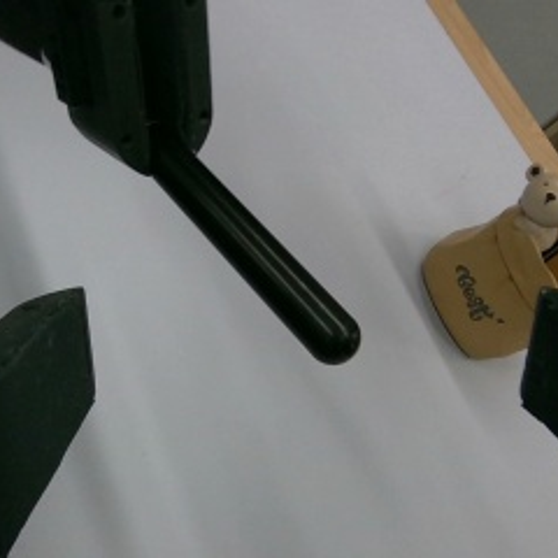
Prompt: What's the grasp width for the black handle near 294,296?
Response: 1.1 centimeters

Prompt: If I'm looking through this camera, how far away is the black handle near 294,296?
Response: 10.9 centimeters

